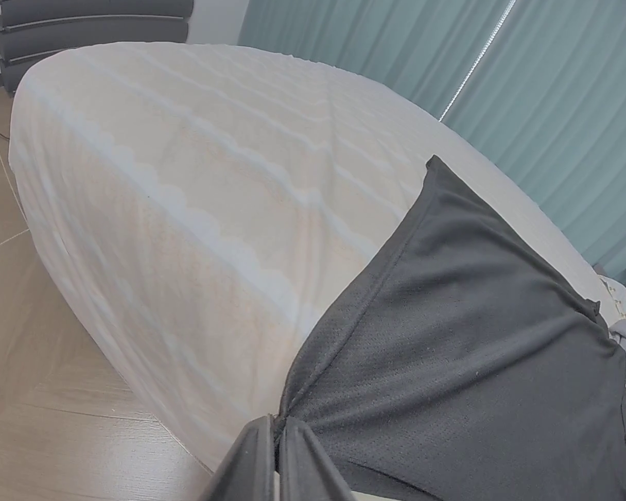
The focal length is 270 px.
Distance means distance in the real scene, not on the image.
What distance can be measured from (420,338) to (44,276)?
0.698 metres

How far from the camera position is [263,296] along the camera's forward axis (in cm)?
12.8

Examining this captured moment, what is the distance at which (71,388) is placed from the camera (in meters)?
0.312

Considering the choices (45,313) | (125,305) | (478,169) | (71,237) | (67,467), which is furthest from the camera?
(478,169)

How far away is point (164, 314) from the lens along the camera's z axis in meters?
0.142

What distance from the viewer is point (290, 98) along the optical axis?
0.354 metres

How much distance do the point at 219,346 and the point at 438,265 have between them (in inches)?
6.43

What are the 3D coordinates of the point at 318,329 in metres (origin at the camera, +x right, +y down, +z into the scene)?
(0.003, 0.037, 0.125)

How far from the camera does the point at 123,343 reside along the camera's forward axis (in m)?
0.208

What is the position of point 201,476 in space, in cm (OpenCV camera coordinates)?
(-17.7, 37.5, 32.3)

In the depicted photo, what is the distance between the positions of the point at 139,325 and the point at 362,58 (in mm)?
1925

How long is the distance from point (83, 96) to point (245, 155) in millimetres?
181

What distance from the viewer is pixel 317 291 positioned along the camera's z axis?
138mm

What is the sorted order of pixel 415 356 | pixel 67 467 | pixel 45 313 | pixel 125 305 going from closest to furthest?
1. pixel 415 356
2. pixel 125 305
3. pixel 67 467
4. pixel 45 313

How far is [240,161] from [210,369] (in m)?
0.143

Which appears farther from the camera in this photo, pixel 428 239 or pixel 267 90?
pixel 267 90

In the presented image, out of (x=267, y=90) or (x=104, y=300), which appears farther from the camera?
(x=267, y=90)

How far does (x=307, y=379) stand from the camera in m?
0.109

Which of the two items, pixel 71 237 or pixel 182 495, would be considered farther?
pixel 182 495

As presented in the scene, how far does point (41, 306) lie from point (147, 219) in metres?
0.521

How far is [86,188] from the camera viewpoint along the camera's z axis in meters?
0.154

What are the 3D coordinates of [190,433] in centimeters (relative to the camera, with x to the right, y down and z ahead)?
(-11.4, 17.4, 20.1)

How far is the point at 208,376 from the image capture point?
0.457 ft
